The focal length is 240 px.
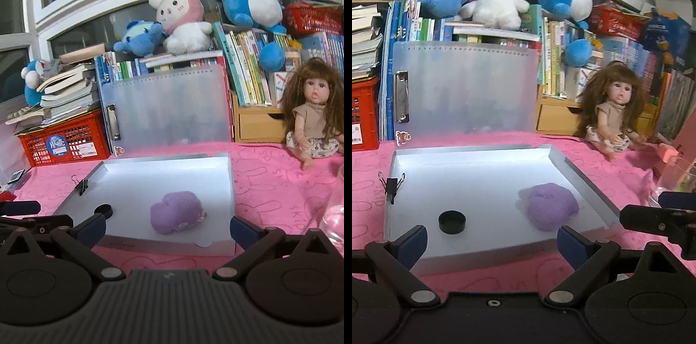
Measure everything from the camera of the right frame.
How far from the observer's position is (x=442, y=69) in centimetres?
41.2

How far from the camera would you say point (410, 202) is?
11.49 inches

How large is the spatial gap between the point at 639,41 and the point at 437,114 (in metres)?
0.737

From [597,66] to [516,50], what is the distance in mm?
258

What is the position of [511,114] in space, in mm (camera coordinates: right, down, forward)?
(-26, -132, 528)

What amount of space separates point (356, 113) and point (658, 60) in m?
0.937

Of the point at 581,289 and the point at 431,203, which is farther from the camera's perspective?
the point at 431,203

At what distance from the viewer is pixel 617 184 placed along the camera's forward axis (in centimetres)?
45.2

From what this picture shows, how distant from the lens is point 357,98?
343mm

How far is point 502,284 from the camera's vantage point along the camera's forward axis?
0.225 meters

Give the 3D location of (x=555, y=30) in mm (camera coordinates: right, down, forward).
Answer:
(97, -378, 546)

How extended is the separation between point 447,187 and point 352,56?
29.8 cm

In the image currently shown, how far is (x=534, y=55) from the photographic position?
49.2 cm

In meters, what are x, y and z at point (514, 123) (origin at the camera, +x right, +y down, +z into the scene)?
(-0.021, -0.114, 0.538)

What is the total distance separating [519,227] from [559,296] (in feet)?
0.789

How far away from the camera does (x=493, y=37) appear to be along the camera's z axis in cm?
46.8

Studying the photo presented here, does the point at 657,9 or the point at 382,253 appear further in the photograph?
the point at 657,9

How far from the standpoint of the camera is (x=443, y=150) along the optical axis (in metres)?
0.386

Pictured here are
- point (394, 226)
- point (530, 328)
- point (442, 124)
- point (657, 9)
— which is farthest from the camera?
point (657, 9)

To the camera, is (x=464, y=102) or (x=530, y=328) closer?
(x=530, y=328)

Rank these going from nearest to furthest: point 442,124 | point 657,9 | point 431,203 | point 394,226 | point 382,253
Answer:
point 382,253, point 394,226, point 431,203, point 442,124, point 657,9

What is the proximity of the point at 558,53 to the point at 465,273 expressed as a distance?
58.4cm

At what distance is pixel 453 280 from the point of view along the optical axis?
0.215 m
